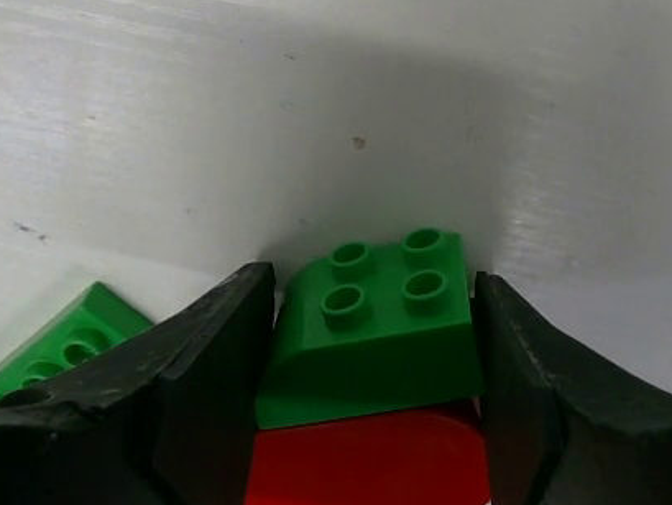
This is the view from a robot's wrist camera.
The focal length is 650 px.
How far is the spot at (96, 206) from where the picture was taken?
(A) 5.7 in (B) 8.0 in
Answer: (A)
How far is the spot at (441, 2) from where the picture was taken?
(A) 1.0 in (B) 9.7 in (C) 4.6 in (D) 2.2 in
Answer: (C)
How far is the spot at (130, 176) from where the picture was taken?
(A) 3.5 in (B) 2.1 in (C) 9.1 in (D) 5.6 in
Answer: (D)
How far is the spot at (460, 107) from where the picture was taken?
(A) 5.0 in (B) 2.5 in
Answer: (A)
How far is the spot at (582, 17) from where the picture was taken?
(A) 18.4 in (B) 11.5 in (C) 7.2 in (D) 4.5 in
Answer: (D)
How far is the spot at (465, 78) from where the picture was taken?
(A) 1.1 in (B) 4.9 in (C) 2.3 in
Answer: (B)
